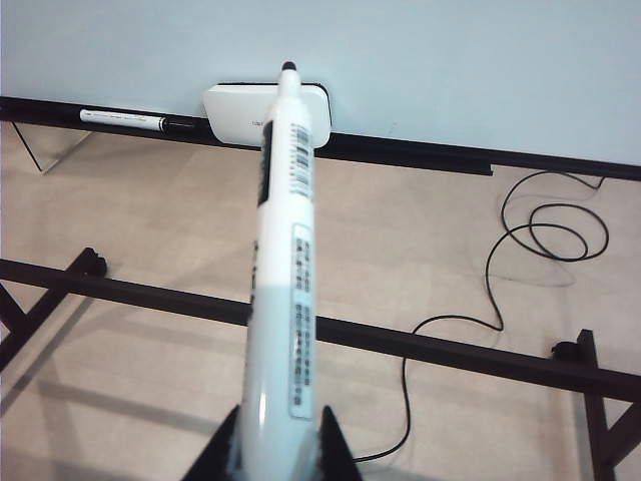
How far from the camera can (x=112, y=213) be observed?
1481 millimetres

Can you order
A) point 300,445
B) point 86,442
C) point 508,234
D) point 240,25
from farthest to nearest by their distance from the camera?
point 508,234 → point 86,442 → point 240,25 → point 300,445

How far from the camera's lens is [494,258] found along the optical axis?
4.107 ft

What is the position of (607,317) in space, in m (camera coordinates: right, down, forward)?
(0.672, 0.187, 1.095)

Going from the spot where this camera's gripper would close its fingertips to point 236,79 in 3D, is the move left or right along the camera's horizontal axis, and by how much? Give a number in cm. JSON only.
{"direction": "left", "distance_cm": 8.2}

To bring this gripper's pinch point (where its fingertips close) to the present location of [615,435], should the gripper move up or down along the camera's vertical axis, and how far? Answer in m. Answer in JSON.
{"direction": "down", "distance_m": 0.283}

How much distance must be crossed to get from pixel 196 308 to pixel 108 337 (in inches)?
19.14

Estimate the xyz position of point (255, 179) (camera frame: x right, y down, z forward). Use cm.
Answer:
(-24.3, -20.4, 157.3)

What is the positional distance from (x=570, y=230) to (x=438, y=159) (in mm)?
1044

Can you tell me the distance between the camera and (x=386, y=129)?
18.02 inches

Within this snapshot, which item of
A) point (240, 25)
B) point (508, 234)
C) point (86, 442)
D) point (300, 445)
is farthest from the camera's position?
point (508, 234)

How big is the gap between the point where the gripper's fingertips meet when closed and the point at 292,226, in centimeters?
4.3

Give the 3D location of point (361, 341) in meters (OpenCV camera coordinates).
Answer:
(0.055, 0.163, 0.724)

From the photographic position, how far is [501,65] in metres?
0.388

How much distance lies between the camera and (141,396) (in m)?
1.012

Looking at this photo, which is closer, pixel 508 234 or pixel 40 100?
pixel 40 100

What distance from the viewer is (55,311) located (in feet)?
3.935

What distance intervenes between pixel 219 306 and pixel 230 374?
333 mm

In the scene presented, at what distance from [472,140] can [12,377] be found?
3.744ft

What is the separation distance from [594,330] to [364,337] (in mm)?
672

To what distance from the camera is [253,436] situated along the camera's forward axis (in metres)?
0.086

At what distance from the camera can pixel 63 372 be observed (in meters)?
1.063

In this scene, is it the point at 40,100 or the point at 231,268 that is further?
the point at 231,268

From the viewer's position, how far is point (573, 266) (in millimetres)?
1216

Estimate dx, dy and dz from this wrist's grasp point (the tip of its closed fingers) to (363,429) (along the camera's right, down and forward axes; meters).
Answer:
(0.084, 0.351, 0.837)

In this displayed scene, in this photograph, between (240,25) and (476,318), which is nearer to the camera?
(240,25)

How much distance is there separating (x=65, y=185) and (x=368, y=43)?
5.027 ft
